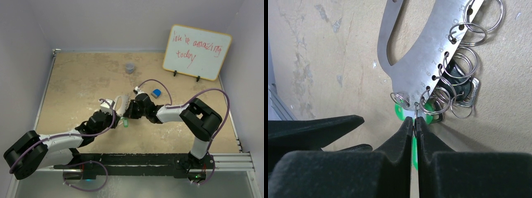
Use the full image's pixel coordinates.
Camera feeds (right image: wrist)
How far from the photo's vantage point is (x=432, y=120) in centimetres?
15.0

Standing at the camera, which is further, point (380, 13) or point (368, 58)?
point (368, 58)

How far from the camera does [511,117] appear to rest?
109 mm

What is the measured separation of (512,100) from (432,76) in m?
0.059

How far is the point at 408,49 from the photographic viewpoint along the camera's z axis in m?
0.159

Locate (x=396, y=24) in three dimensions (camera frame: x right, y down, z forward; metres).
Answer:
(-0.002, -0.067, 0.162)

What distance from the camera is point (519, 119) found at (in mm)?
106

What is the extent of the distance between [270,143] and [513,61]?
0.593 feet

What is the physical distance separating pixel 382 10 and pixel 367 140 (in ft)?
0.518

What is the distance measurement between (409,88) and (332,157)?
0.128m

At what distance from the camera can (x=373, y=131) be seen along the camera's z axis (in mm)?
227

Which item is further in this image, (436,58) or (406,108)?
(406,108)

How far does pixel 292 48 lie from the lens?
1.201ft

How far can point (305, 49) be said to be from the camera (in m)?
0.322

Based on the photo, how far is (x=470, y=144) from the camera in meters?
0.134

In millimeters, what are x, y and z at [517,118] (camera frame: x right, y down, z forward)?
(75, 13, 107)

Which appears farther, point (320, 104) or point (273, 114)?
point (273, 114)
